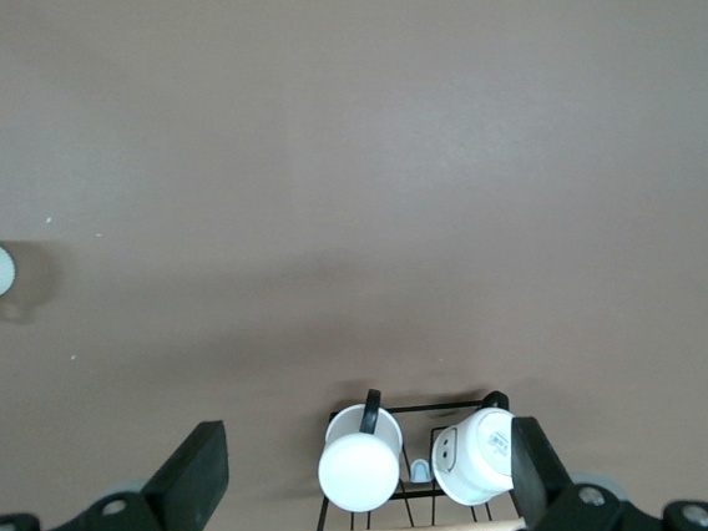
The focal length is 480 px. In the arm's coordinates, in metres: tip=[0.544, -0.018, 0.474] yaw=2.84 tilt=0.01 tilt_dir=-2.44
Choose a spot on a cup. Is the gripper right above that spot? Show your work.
Cup: at (358, 464)
Going straight down, the gripper lands at: (388, 258)
Gap right in the image ~ -0.033 m
Gap up in the image ~ -0.201 m
Image right, in the arm's axes = (cos(yaw), sin(yaw)) = (cos(2.84), sin(2.84)) = (-0.955, 0.297)
Image up, in the arm's axes = (-sin(yaw), cos(yaw)) = (-0.297, -0.955)
Move = gap right * image right + gap up * image up = -0.033 * (-0.955, 0.297) + (-0.201) * (-0.297, -0.955) = (0.091, 0.182) m
Goal = tip + move = (0.544, -0.018) + (0.091, 0.182) = (0.635, 0.164) m
Distance to move = sqrt(0.091**2 + 0.182**2) = 0.203 m
Lined up (within 0.02 m)? 0.203 >= 0.02, so no
